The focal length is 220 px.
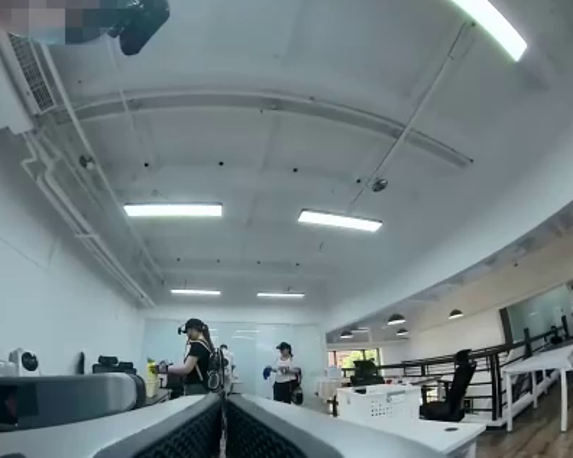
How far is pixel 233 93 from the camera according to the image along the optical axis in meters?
1.95

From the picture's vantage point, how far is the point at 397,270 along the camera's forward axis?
418.5 centimetres

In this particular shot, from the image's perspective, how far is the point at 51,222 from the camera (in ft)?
6.53

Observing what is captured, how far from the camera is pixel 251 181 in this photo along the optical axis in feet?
11.00

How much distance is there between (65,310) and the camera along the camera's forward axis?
79.10 inches

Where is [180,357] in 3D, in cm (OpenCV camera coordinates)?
(-266.9, 329.0, 449.0)

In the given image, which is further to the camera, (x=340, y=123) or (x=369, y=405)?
(x=340, y=123)

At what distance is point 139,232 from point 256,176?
276.1 centimetres

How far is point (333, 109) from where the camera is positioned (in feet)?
8.11

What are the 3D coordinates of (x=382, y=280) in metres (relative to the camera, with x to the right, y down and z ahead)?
(2.046, 0.992, 4.511)

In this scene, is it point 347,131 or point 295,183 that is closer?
point 347,131

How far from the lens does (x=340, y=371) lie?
14.622 feet

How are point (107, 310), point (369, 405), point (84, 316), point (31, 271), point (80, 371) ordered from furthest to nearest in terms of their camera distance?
point (107, 310) > point (84, 316) > point (80, 371) > point (31, 271) > point (369, 405)

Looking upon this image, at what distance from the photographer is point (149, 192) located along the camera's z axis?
310.4 cm

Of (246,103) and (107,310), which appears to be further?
(107,310)

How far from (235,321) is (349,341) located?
12.277 ft

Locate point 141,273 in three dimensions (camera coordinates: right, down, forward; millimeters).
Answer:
(-3704, 1012, 4675)

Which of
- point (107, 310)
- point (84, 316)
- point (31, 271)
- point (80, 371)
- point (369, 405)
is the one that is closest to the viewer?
point (369, 405)

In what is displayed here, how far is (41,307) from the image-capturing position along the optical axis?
1.54 m

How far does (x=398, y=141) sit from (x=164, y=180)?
3044mm

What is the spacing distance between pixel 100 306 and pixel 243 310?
3821 millimetres

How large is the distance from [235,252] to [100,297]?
10.330ft

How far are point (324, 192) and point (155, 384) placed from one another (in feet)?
11.66
